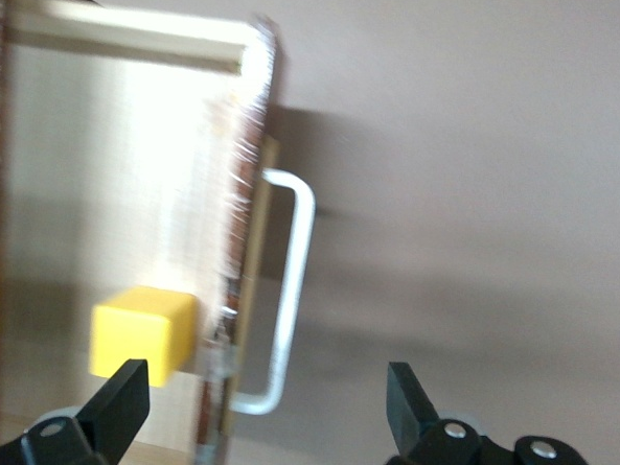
Since the white handle won't move, the yellow block near (145,323) must go to the right in the image to meet it.
The vertical direction in the picture that takes the white handle to the yellow block near (145,323) is up.
